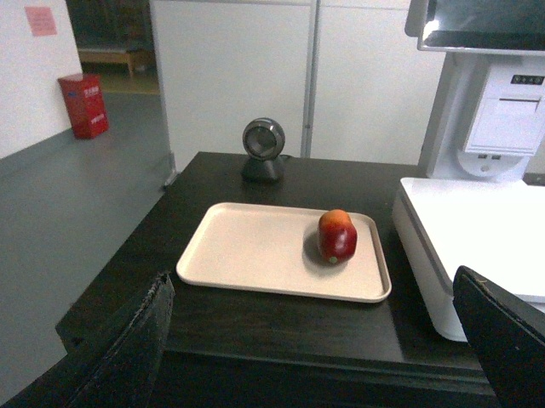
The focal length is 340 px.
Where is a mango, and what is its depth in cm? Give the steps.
Pixel: (337, 235)
Endpoints: (318, 236), (357, 236)
Span in pixels = 357 - 318 = 39 px
Real span ≈ 5.7 cm
Depth = focal length · real span / span in pixels = 340 · 5.7 / 39 = 49.7 cm
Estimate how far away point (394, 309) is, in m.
0.442
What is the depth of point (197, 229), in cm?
56.2
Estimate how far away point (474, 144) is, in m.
0.589
